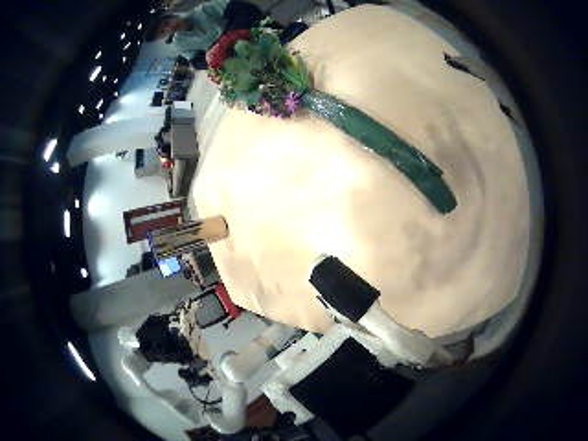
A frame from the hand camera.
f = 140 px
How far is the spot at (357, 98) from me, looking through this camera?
Approximately 169mm
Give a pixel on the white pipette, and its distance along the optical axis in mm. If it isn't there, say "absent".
absent
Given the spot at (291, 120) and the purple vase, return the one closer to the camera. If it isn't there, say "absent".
absent
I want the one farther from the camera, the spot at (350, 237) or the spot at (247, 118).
The spot at (247, 118)
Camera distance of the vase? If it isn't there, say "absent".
Approximately 408mm
